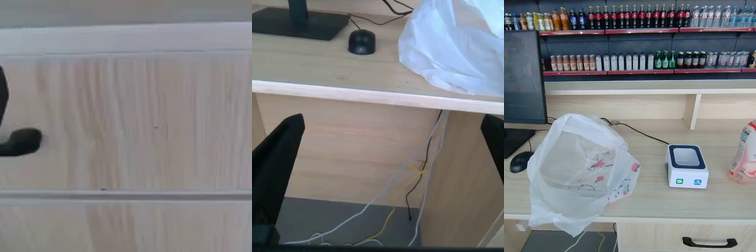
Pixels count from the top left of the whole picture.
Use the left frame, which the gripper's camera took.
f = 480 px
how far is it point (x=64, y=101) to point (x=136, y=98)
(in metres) 0.050 m
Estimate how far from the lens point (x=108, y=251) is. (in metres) 0.459 m
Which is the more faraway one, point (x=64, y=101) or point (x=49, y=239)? point (x=49, y=239)
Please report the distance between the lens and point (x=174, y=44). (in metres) 0.300 m
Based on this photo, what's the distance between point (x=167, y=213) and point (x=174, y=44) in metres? 0.173 m
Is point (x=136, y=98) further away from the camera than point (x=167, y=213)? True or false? false
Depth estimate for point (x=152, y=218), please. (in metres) 0.425 m
